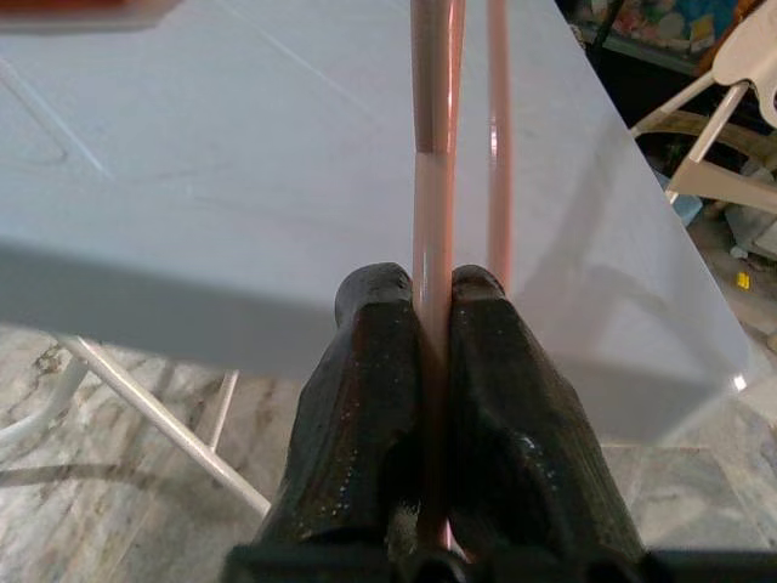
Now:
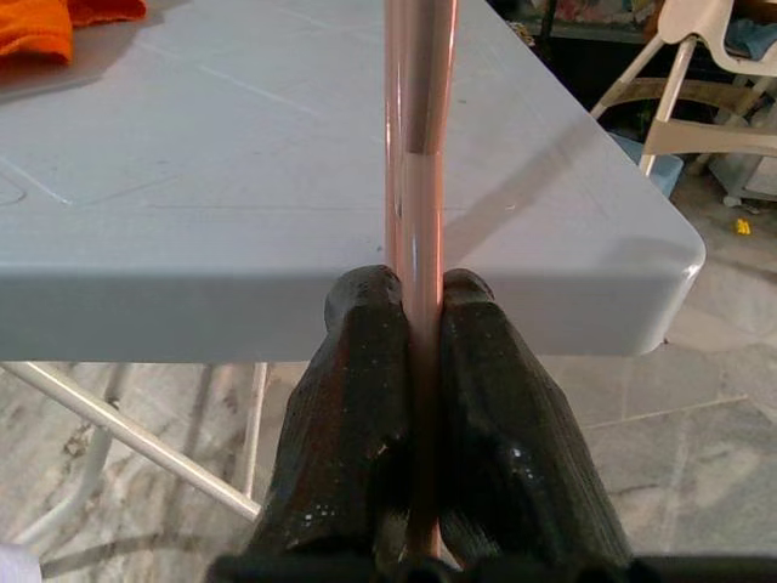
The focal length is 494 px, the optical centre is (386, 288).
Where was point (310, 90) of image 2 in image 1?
[376, 89]
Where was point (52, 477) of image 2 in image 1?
[19, 389]
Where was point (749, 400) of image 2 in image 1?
[710, 450]
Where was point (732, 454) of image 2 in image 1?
[681, 499]
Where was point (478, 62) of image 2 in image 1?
[551, 91]
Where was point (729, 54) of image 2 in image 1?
[775, 107]
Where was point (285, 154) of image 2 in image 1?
[346, 166]
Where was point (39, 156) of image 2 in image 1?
[86, 114]
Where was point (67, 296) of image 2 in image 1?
[98, 290]
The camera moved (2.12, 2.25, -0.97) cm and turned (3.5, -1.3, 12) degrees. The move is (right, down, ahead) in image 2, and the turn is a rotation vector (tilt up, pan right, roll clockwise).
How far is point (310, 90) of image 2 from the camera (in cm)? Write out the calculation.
Same point in image 1: (376, 89)
Lens distortion: small
Without the rotation = (376, 89) rotated by (-3.5, 1.3, -12) degrees = (350, 128)
Parallax in x = 350 - 310 = 40 px
Pixels from centre = 350 - 386 = -36 px
Depth = (focal length · move right - pixels from centre · move ahead) / parallax = (494 · 2.12 - (-36) · (-0.97)) / 40 = (1047.28 - 34.92) / 40 = 1012.36 / 40 = 25.3 cm
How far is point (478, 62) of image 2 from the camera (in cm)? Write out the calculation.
Same point in image 1: (551, 91)
Lens distortion: small
Without the rotation = (551, 91) rotated by (-3.5, 1.3, -12) degrees = (518, 93)
Parallax in x = 518 - 478 = 40 px
Pixels from centre = 518 - 386 = 132 px
Depth = (focal length · move right - pixels from centre · move ahead) / parallax = (494 · 2.12 - 132 · (-0.97)) / 40 = (1047.28 - (-128.04)) / 40 = 1175.32 / 40 = 29.4 cm
